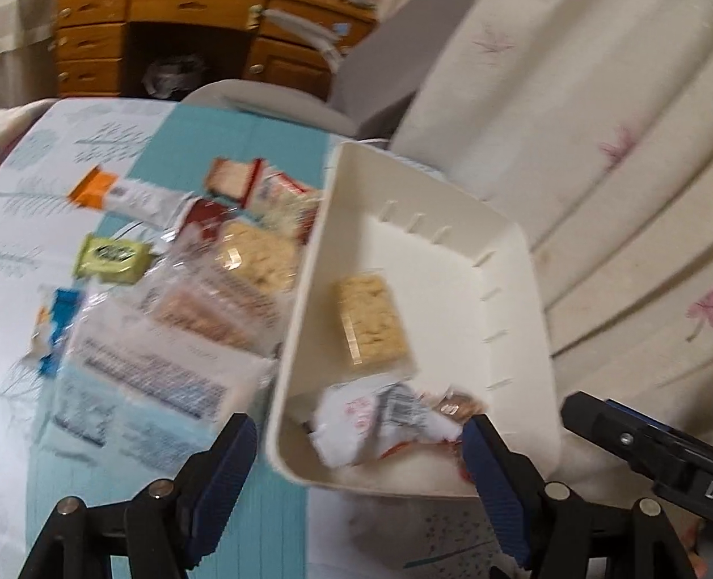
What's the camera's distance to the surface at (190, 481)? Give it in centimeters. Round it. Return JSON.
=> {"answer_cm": 7}
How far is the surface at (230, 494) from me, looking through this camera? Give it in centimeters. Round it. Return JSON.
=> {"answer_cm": 8}
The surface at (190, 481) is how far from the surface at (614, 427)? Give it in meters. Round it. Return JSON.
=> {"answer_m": 0.16}
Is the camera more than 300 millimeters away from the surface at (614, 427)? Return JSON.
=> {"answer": false}
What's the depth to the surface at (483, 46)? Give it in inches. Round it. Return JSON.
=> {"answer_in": 15}
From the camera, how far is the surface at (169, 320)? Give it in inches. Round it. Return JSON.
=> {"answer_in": 8}
